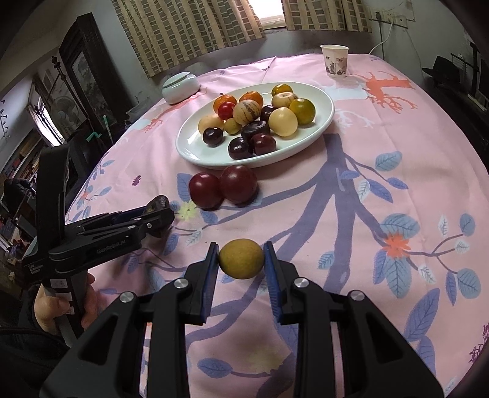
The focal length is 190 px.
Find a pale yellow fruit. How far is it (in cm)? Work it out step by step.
Pixel: (241, 257)
Opposite edges: (241, 238), (241, 279)
Span in the image = 279 − 238 = 41 px
Physical span ≈ 2.5 cm
Depth = focal length × physical span ÷ span in the image = 190 × 2.5 ÷ 41 = 11.6 cm
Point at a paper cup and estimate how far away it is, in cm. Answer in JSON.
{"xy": [335, 54], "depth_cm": 30.2}
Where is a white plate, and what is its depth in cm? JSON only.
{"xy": [191, 147], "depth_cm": 29.0}
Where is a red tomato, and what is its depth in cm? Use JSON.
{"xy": [225, 111], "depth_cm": 27.6}
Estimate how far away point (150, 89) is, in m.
1.283
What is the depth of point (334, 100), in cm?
28.1
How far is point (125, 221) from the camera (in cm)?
19.9
